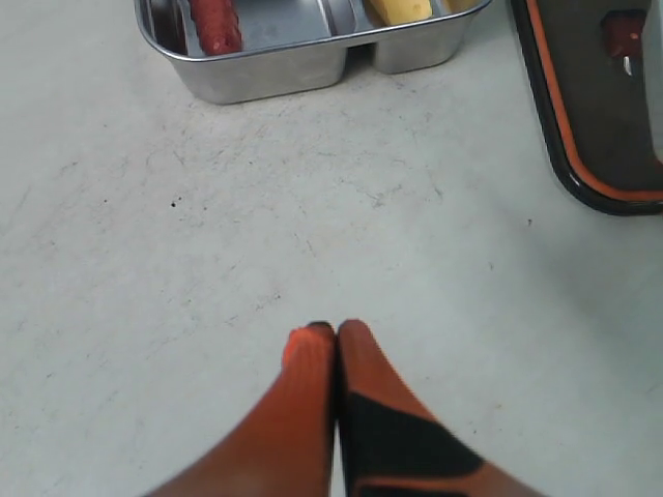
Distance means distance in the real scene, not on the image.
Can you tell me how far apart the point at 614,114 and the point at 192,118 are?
0.283m

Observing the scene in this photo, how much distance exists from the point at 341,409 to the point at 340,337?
0.014 metres

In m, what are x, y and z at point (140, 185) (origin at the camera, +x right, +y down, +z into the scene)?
(-0.120, -0.025, 0.323)

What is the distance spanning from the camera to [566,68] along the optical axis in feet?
1.171

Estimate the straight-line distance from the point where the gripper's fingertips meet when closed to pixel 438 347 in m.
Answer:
0.186

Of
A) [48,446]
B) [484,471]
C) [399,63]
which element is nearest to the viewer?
[484,471]

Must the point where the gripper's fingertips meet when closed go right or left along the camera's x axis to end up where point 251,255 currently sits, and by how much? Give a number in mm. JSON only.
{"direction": "left", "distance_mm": 50}

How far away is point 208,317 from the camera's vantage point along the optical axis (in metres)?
0.295

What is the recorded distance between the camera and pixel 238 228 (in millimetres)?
314

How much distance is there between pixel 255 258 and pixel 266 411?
232 mm

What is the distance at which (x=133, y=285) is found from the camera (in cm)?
30.1

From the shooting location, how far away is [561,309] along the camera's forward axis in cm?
30.1

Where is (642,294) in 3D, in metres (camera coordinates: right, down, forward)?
(0.185, 0.041, 0.304)

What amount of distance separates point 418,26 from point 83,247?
23.8 centimetres

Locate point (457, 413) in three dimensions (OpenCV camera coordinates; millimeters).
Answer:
(69, 103, 280)

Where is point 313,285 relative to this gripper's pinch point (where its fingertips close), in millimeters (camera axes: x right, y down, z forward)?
(-12, 4, 184)

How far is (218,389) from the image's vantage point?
282mm

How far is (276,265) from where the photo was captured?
30.7 cm

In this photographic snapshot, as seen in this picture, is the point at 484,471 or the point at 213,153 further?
the point at 213,153

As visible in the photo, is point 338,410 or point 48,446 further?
point 48,446

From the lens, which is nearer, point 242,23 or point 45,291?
point 45,291

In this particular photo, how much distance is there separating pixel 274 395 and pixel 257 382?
210 millimetres

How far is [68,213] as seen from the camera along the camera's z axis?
31.5cm

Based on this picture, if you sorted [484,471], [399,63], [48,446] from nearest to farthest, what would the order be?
[484,471] → [48,446] → [399,63]

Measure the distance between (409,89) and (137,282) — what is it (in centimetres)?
21.6

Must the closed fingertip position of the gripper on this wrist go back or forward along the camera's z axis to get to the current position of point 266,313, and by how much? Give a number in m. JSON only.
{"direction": "forward", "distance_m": 0.177}

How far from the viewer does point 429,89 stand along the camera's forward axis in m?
0.351
